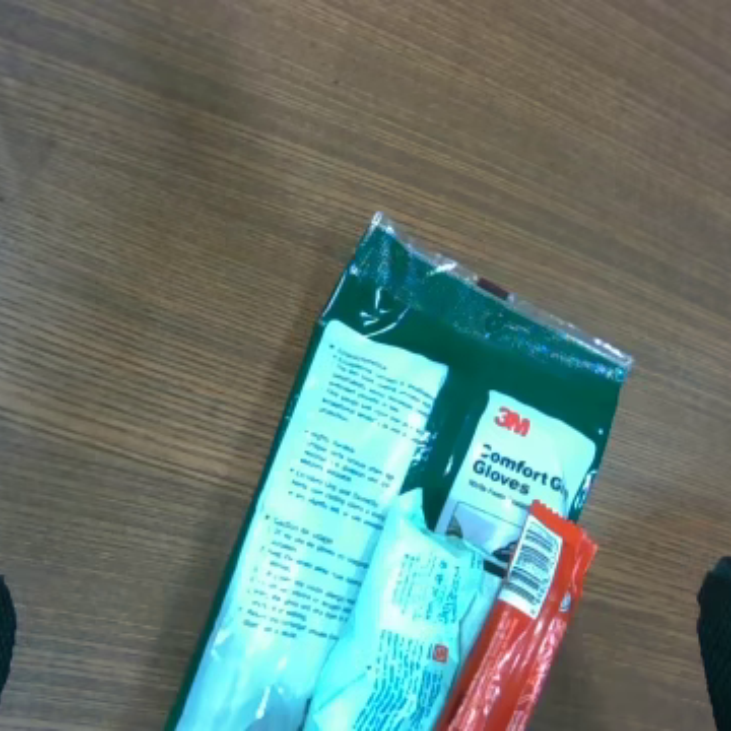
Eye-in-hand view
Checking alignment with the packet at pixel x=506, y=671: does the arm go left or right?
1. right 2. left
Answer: 1
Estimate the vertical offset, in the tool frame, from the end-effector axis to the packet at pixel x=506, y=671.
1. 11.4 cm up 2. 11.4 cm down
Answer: 2
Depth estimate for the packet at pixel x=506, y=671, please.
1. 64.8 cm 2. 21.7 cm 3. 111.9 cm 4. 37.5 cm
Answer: 2
